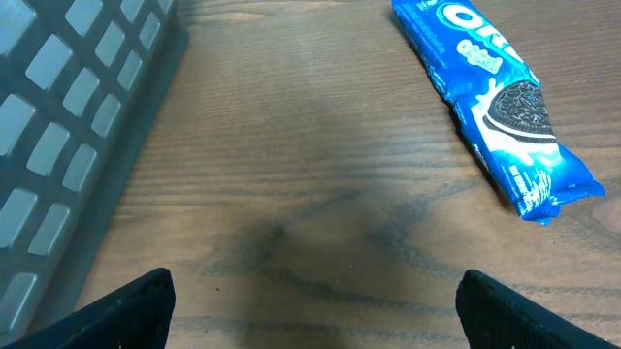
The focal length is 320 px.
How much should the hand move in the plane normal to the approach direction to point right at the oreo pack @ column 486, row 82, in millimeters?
It's 109 millimeters right and 38 millimeters up.

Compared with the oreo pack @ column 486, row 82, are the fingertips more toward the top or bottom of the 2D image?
The fingertips are closer to the bottom edge than the oreo pack @ column 486, row 82.

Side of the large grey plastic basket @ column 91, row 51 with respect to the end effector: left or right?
My answer: left.

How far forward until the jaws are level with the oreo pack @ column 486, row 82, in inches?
Estimated 5.1 inches.

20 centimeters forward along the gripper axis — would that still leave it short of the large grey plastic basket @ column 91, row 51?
nope

